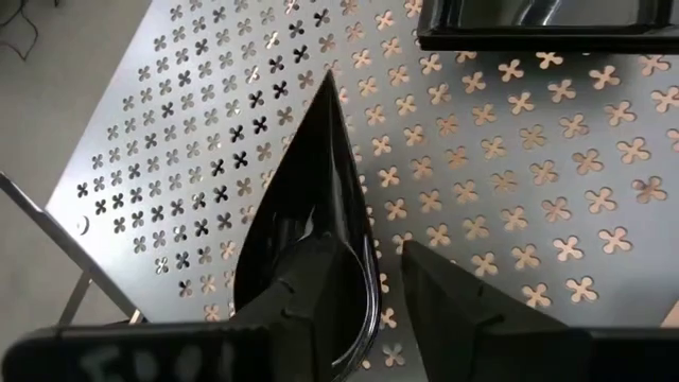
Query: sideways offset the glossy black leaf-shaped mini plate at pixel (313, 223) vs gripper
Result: left by 0.020 metres
